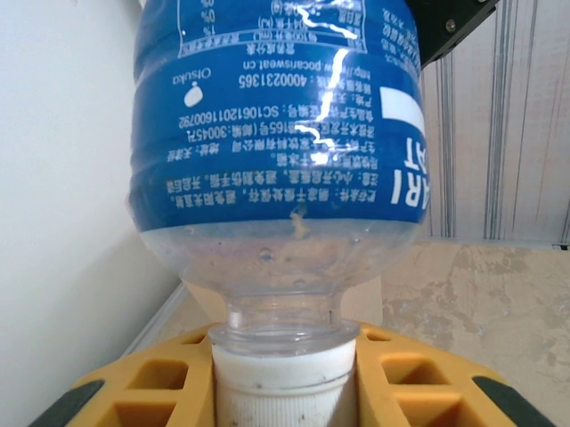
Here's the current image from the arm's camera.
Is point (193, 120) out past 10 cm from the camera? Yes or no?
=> no
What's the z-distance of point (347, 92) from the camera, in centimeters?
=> 6.0 cm
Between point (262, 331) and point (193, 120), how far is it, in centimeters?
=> 4.2 cm
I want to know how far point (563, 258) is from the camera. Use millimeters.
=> 523 mm
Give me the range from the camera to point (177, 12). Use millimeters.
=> 66 mm
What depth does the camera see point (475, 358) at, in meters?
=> 0.437 m
